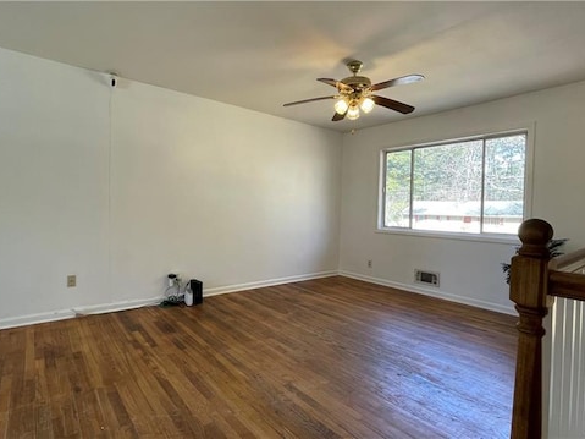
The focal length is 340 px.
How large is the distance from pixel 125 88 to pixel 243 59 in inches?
57.7

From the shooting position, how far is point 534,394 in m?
1.01

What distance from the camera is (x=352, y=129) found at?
18.6ft

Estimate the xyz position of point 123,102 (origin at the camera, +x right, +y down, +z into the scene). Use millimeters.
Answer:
(-1825, -1267, 3567)

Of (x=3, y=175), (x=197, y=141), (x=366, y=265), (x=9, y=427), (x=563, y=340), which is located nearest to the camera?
(x=563, y=340)

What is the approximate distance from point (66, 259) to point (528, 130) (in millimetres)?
5106

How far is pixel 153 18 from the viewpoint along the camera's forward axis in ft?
7.86

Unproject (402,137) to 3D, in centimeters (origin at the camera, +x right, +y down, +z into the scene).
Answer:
(159, -120, 505)

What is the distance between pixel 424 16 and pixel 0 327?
4315mm

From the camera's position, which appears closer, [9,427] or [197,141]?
[9,427]

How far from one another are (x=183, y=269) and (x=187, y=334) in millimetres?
1233

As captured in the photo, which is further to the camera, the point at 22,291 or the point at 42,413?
the point at 22,291

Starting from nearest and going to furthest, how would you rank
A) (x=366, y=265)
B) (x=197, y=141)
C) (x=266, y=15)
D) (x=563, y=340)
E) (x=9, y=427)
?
(x=563, y=340) < (x=9, y=427) < (x=266, y=15) < (x=197, y=141) < (x=366, y=265)

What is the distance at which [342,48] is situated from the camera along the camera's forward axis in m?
2.79

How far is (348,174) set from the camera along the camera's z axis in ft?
19.2

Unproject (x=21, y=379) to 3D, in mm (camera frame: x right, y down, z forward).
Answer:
(-1804, 1062, 2159)

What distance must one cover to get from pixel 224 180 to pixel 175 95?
46.2 inches

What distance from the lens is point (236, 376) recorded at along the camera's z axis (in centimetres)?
235

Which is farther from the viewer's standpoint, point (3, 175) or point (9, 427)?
point (3, 175)

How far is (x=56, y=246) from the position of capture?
323cm

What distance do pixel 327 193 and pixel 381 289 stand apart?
1.79 metres

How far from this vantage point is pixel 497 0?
220 cm

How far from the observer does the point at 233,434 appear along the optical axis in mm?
1766
